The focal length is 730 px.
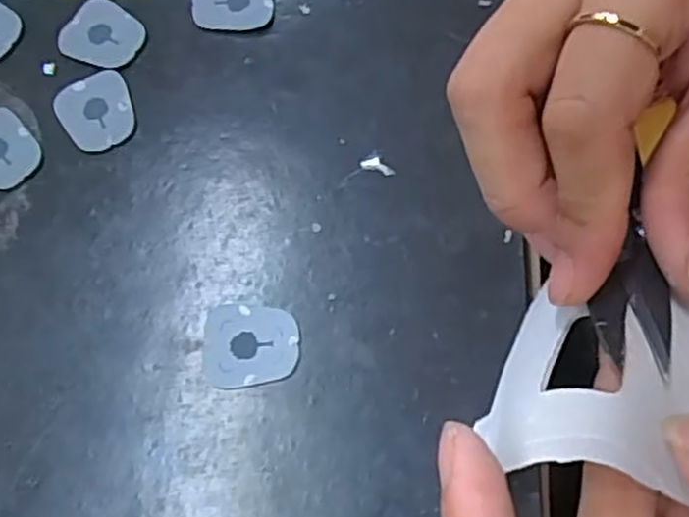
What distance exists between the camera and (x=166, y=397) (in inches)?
11.40

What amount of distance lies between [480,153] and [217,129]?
0.607ft

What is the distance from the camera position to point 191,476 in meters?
0.28

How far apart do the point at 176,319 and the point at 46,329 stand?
2.19 inches

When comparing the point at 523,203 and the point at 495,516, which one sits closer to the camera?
the point at 495,516

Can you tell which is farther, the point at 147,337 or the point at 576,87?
the point at 147,337

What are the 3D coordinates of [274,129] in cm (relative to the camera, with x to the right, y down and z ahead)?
(-3.1, -5.7, 32.4)

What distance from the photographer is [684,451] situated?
148mm

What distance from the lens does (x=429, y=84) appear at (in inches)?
12.82

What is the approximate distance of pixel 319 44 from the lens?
1.100ft

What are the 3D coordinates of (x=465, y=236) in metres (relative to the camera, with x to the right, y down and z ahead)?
(0.050, -0.009, 0.303)

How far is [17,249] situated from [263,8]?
15.8 cm

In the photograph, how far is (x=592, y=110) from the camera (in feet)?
0.49

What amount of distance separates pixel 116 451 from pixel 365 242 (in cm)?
13.1

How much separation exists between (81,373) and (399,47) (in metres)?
0.20

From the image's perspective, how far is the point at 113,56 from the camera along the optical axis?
341mm

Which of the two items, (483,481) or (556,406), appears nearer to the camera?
(483,481)

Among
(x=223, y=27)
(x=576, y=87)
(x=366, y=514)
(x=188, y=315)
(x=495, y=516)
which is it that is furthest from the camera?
(x=223, y=27)

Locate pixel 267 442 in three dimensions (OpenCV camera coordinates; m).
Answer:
(-0.030, 0.072, 0.282)

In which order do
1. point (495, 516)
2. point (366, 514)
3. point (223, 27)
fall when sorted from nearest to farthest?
point (495, 516), point (366, 514), point (223, 27)

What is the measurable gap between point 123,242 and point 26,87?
0.314 feet

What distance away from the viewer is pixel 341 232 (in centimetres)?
30.9

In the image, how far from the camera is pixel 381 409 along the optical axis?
28.4 cm
